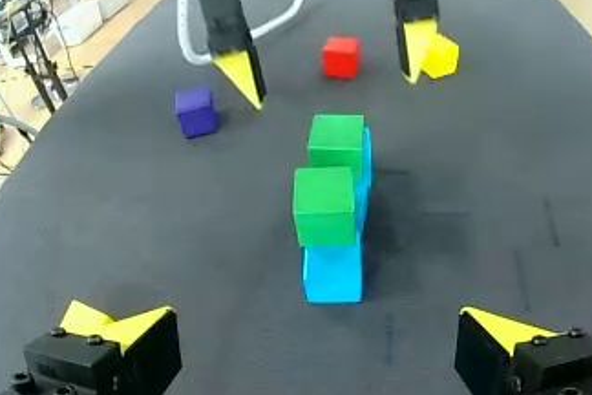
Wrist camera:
### The purple cube at (x=196, y=110) is fixed. To meet it, should the blue cube at (x=333, y=269) go farther from the camera or closer to the camera? Reply with one of those two words.
farther

### Is the blue cube at (x=333, y=269) too wide to fit in the gripper, which opens to 0.06m? (Y/N)
N

### For the blue cube at (x=333, y=269) to reach the red cube at (x=342, y=50), which depth direction relative to the camera is needed: farther or closer?
farther

### Toward the purple cube at (x=196, y=110): must the red cube at (x=342, y=50) shift left or right in the frame?
left

### Which side of the image would the blue cube at (x=333, y=269) move toward on its way to the purple cube at (x=196, y=110), the left or the right?
left

### can you tell me if the purple cube at (x=196, y=110) is down or up from the red cube at (x=342, y=50) in the picture?
down

